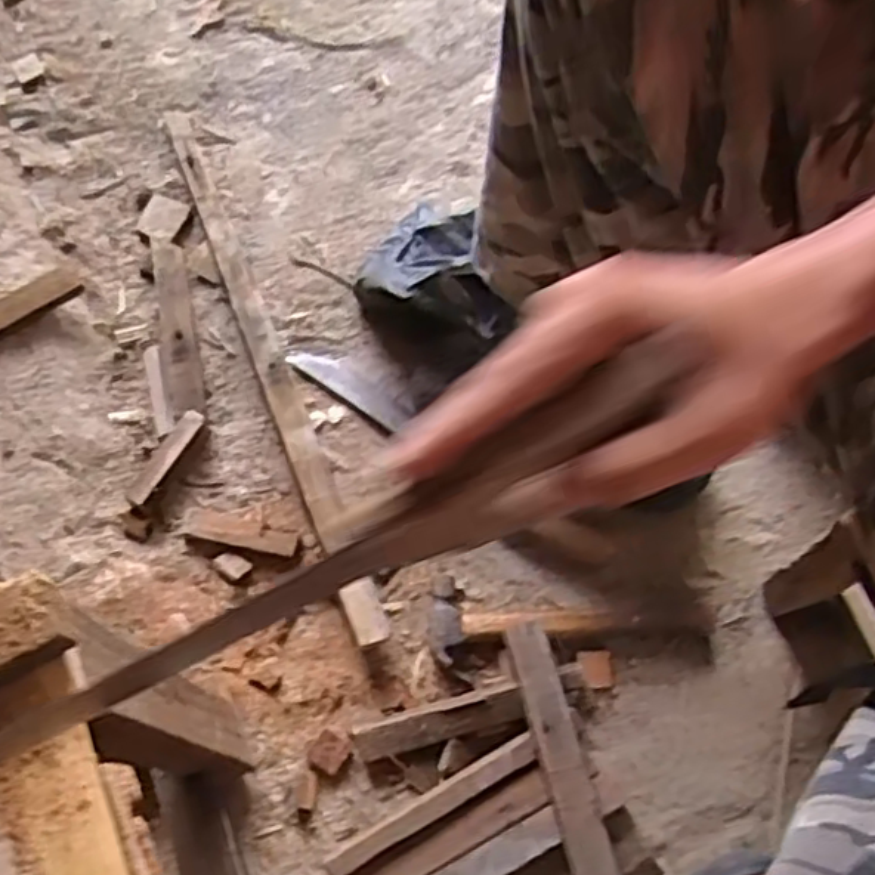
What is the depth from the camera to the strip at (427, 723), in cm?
76.3
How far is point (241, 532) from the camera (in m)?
0.82
